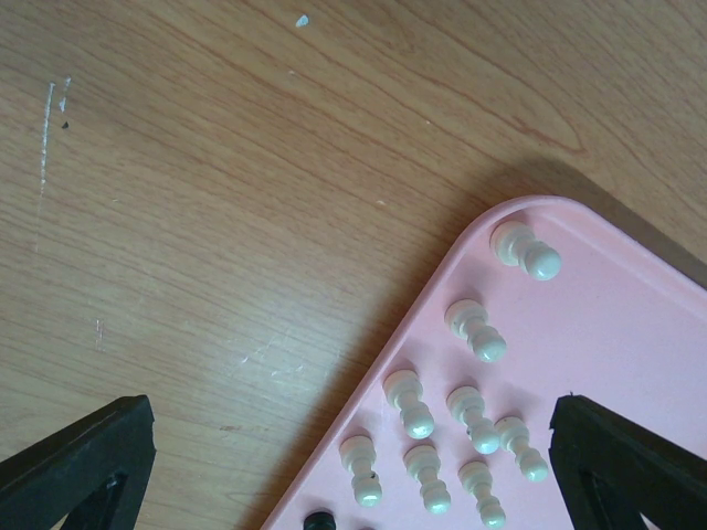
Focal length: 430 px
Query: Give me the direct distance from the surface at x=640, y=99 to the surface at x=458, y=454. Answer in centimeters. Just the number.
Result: 16.7
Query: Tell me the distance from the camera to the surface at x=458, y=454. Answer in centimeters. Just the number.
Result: 20.6
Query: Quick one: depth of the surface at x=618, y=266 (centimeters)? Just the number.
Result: 17.7
